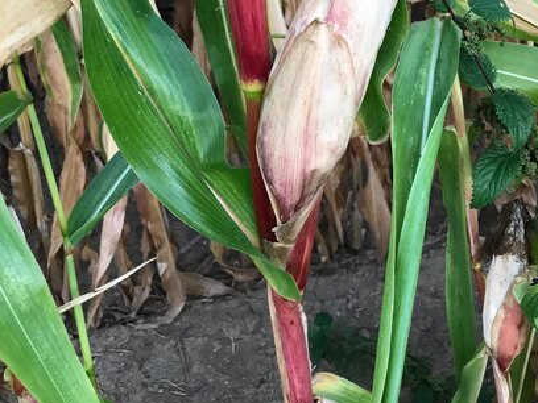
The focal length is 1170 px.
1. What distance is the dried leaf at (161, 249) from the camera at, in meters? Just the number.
1.468
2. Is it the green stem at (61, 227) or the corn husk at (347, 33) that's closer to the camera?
corn husk
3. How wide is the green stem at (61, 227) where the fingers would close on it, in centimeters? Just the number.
0.7
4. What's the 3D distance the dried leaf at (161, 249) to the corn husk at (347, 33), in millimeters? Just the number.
790
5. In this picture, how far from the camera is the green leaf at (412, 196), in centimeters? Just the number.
75.7
